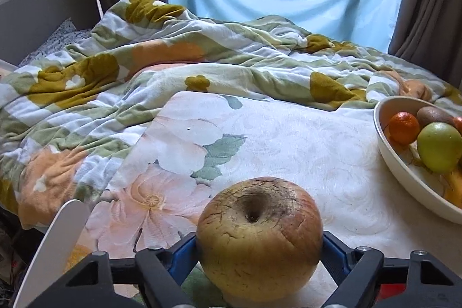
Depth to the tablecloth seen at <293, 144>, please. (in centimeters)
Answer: 24.8 cm
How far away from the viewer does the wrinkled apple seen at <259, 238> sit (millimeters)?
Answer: 111 mm
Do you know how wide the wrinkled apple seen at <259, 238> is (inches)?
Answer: 2.4 in
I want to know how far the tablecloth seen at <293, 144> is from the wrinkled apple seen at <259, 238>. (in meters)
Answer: 0.153 m
